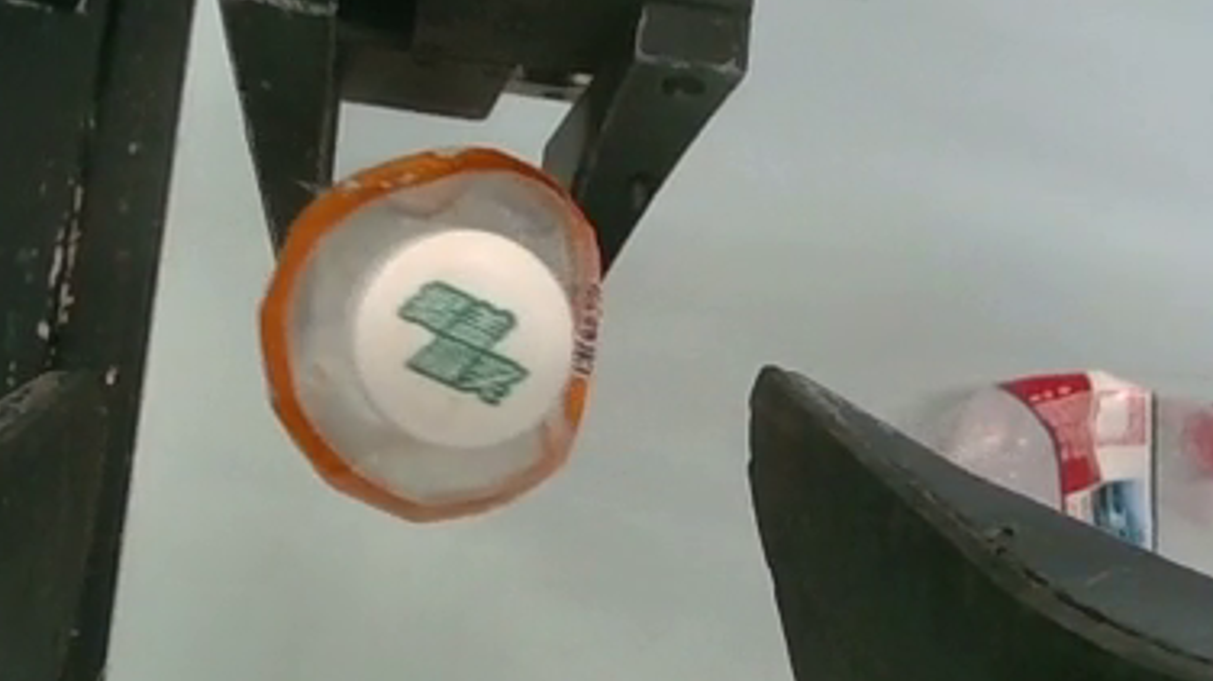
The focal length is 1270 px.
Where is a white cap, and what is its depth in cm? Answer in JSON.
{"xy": [462, 324], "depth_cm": 17.1}
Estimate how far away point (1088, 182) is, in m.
0.62
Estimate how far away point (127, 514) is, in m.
0.40
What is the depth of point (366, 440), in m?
0.18
